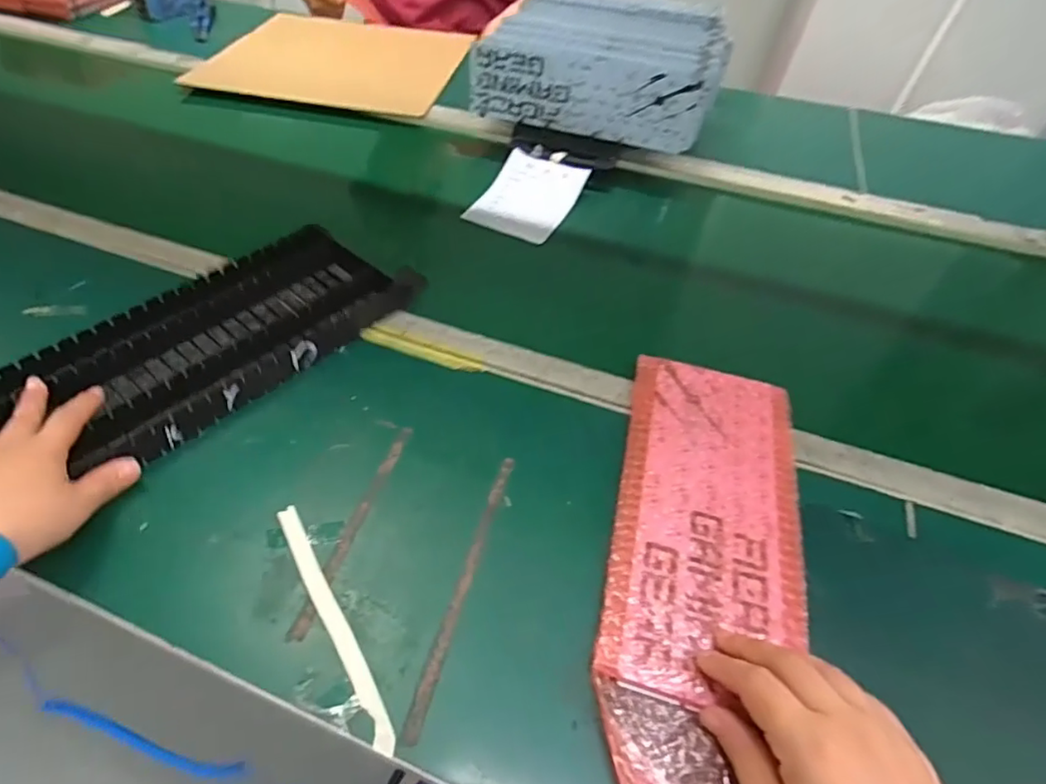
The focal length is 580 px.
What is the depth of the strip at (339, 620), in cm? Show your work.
Edge pixels: (285, 508), (392, 757)
Actual size ~ 17.1 cm
Size in the image = sqrt((392 - 285)**2 + (757 - 508)**2) = 271 px
Depth = focal length * actual size / size in the image = 580 * 17.1 / 271 = 36.6 cm
